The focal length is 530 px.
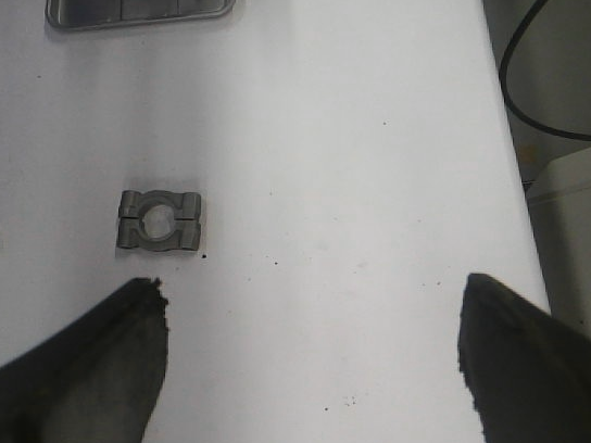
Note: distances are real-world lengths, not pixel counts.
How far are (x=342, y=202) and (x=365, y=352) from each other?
0.096 meters

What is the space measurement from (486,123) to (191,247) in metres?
0.213

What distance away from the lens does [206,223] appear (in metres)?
0.357

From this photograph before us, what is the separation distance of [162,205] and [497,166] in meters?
0.223

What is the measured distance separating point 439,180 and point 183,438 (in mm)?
225

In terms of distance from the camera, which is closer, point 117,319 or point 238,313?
point 117,319

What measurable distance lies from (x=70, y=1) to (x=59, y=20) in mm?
18

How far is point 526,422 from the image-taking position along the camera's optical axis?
0.292 feet

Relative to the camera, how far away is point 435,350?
1.069 feet

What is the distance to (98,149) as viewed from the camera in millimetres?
377

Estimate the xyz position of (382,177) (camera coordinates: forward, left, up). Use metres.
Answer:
(0.354, -0.059, 0.029)

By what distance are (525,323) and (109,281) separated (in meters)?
0.308

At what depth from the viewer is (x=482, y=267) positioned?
1.098 feet

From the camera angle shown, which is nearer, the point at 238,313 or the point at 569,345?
the point at 569,345

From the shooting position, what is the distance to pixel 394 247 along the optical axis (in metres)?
0.343

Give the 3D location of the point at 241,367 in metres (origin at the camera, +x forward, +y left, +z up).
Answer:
(0.334, 0.033, -0.089)

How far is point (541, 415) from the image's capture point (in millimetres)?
84

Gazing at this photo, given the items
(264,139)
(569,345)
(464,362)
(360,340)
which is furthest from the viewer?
(264,139)

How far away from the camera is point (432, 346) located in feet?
1.071

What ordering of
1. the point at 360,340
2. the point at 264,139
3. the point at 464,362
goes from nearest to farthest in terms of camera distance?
the point at 464,362, the point at 360,340, the point at 264,139

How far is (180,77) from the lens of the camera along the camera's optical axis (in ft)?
1.264

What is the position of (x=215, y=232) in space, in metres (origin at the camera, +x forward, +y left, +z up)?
(0.355, 0.053, -0.007)

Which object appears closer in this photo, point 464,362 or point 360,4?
point 464,362
